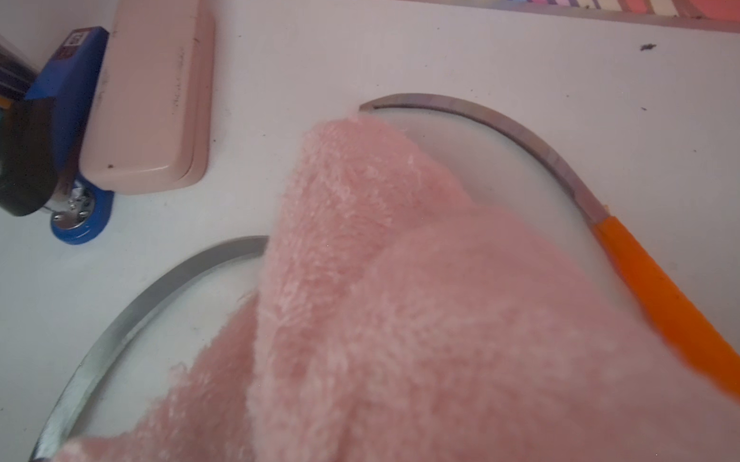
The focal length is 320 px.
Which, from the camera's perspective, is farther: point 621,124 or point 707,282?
point 621,124

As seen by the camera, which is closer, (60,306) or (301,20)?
(60,306)

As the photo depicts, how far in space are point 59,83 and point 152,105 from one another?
57mm

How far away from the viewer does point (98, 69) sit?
0.712 feet

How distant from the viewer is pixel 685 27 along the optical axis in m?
0.249

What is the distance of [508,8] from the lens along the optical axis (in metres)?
0.270

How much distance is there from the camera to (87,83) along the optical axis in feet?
0.681

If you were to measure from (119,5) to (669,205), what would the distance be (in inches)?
15.99

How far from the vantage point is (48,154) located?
0.177 metres

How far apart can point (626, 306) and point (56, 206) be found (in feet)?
1.114

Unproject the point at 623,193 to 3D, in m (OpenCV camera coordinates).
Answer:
(0.157, -0.022, 0.203)

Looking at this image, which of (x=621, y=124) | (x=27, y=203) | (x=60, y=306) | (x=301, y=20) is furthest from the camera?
(x=301, y=20)

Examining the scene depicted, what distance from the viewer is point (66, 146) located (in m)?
0.189

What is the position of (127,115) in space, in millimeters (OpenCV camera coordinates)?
(-161, -72, 201)

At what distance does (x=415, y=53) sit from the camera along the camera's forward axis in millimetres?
246

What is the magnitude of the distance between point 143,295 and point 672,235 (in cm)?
31.7

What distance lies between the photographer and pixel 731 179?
0.667 ft
